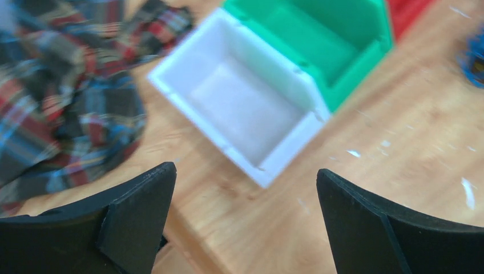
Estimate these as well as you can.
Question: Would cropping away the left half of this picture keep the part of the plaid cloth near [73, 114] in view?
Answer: no

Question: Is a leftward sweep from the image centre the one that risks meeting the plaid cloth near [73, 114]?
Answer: yes

